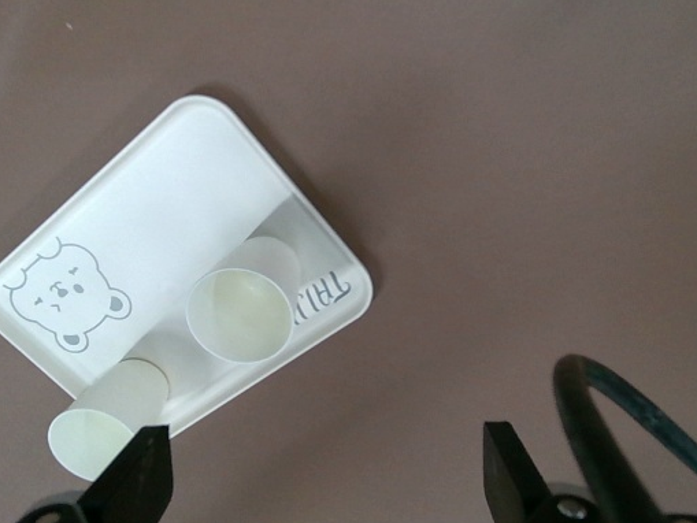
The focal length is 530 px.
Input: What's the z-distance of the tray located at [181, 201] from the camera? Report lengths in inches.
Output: 16.6 in
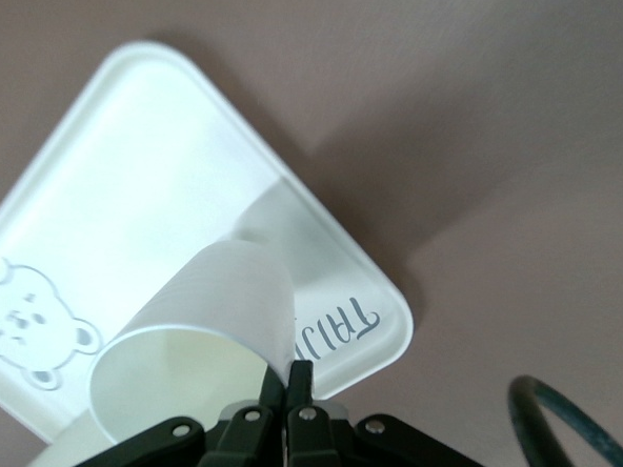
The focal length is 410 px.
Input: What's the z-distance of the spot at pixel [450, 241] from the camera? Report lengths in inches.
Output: 8.6 in
